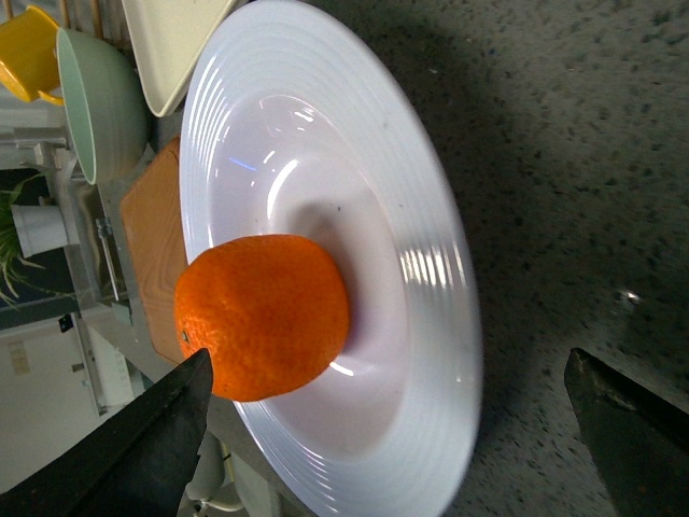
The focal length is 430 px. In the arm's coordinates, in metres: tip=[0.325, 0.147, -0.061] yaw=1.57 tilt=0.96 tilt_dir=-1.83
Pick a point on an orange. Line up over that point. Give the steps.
Orange: pixel (262, 301)
Going straight down, the gripper lands at: (441, 336)
Offset right in the picture ≈ -0.069 m
Offset up in the picture ≈ -0.009 m (measured parallel to the ground, though from here the point appears above the landing spot)
Picture right, in the arm's axes = (cos(yaw), sin(yaw)) = (cos(1.57), sin(1.57)) = (0.001, 1.000)
Picture up, in the arm's axes = (-sin(yaw), cos(yaw)) = (-1.000, 0.001)
Move = offset right × picture right + offset up × picture up = -0.069 × (0.001, 1.000) + (-0.009) × (-1.000, 0.001) = (0.009, -0.069) m
Goal = tip + move = (0.325, 0.147) + (0.009, -0.069) = (0.334, 0.078) m
Distance to move = √(0.009² + (-0.069)²) = 0.070 m
Lined up already (within 0.02 m)? 0.070 ≥ 0.02, so no
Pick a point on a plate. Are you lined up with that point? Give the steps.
Plate: pixel (305, 140)
Going straight down, the gripper lands at: (441, 336)
Offset right in the picture ≈ -0.092 m
Offset up in the picture ≈ 0.046 m
Picture right, in the arm's axes = (cos(yaw), sin(yaw)) = (cos(1.57), sin(1.57)) = (0.001, 1.000)
Picture up, in the arm's axes = (-sin(yaw), cos(yaw)) = (-1.000, 0.001)
Move = offset right × picture right + offset up × picture up = -0.092 × (0.001, 1.000) + 0.046 × (-1.000, 0.001) = (-0.046, -0.092) m
Goal = tip + move = (0.325, 0.147) + (-0.046, -0.092) = (0.279, 0.055) m
Distance to move = √((-0.046)² + (-0.092)²) = 0.103 m
Lined up (within 0.02 m)? 0.103 ≥ 0.02, so no
